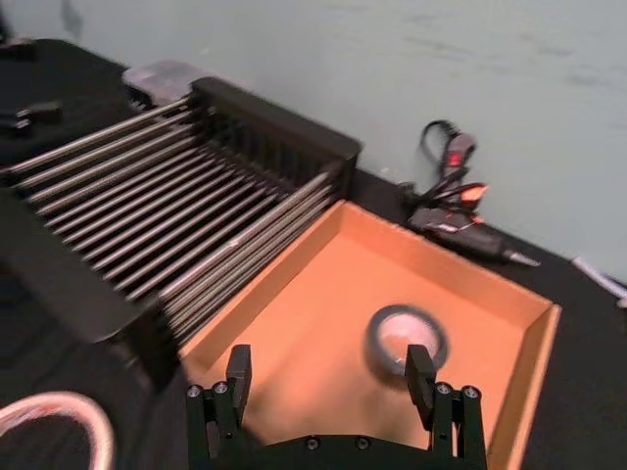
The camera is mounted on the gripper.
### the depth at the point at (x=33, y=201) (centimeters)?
33.3

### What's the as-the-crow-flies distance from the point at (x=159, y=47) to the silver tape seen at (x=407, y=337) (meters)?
0.555

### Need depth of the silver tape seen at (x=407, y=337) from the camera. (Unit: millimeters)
307

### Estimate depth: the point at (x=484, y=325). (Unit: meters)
0.325

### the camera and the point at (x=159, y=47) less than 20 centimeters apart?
no

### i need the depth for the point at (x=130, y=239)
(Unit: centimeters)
35.8

